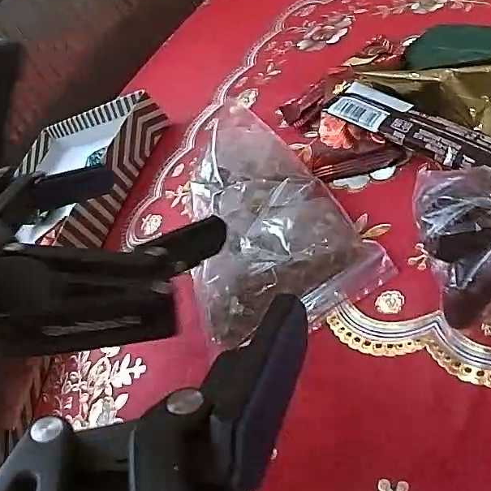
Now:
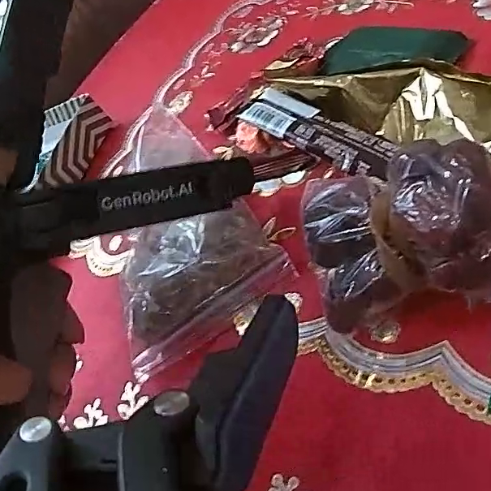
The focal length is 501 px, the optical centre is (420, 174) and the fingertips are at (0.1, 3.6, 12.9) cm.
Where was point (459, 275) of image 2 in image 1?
out of view
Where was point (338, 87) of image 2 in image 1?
[434, 81]
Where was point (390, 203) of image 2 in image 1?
out of view
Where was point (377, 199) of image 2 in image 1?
out of view
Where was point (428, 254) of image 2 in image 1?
out of view
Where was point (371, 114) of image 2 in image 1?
[469, 109]
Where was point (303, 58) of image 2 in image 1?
[382, 54]
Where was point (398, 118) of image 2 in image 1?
out of view
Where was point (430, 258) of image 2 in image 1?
out of view
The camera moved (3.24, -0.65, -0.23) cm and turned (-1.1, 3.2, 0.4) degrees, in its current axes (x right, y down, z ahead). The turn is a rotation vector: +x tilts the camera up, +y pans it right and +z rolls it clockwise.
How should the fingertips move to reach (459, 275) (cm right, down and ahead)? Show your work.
Same point in image 1: out of view, so can't triangulate
Depth ~ 15.0 cm
Right of the camera = (x - centre x) * depth / focal length = (459 - 420) * 15.0 / 501 = 1.2 cm
Down from the camera = (y - centre y) * depth / focal length = (275 - 174) * 15.0 / 501 = 3.0 cm
Offset = (right, down, depth) - fingertips = (1.2, 3.0, 15.0) - (0.1, 3.6, 12.9) = (1.1, -0.6, 2.1) cm
Between the fingers? no
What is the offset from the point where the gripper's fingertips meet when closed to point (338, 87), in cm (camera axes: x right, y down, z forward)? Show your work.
Same point in image 1: (434, 81)
Lens distortion: small
With the camera's turn undone = (434, 81) rotated by (1.1, -3.2, -0.4) degrees = (405, 71)
Shift in x = 405 - 338 = 67 px
Pixels from centre = 405 - 420 = -15 px
Depth = (focal length * move right - pixels from centre * move ahead) / shift = (501 * 3.24 - (-15) * (-0.23)) / 67 = (1623.24 - 3.45) / 67 = 1619.79 / 67 = 24.2 cm
Right of the camera = (x - centre x) * depth / focal length = (338 - 420) * 24.2 / 501 = -4.0 cm
Down from the camera = (y - centre y) * depth / focal length = (87 - 174) * 24.2 / 501 = -4.2 cm
Offset = (right, down, depth) - fingertips = (-4.0, -4.2, 24.2) - (0.1, 3.6, 12.9) = (-4.1, -7.8, 11.3) cm
Between the fingers? no
